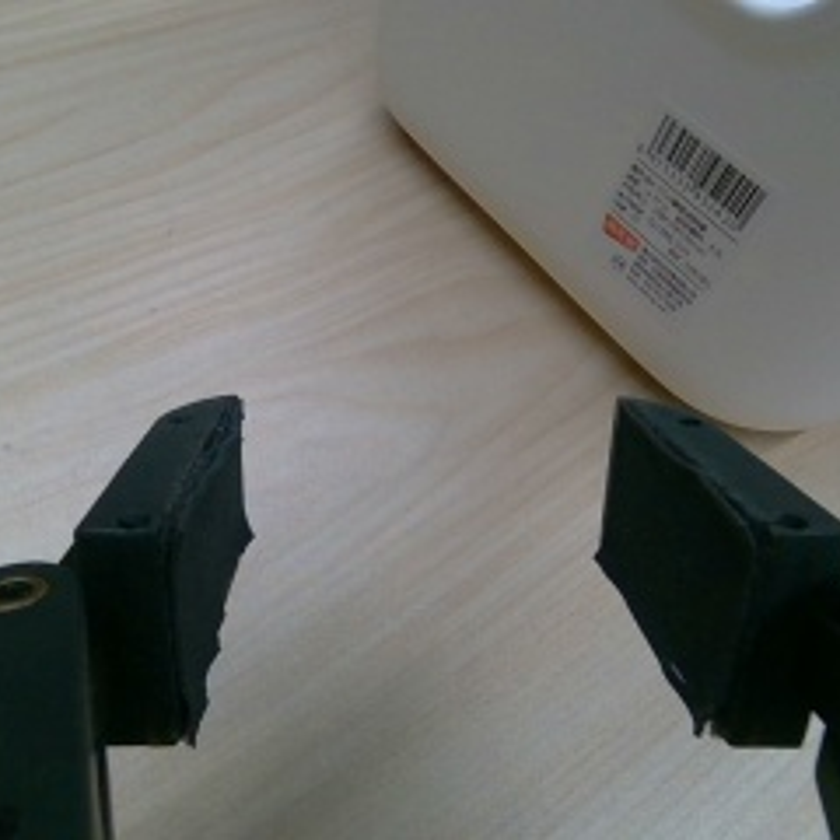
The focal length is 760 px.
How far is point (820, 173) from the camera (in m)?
0.122
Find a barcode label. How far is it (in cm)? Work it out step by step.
Pixel: (712, 176)
Opposite edges: (658, 131), (755, 212)
Span in pixels = √((755 − 658)² + (212 − 131)²) = 126 px
Physical span ≈ 2.3 cm
Depth = focal length × physical span ÷ span in pixels = 760 × 2.3 ÷ 126 = 13.9 cm
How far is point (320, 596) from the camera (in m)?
0.149
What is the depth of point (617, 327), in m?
0.176
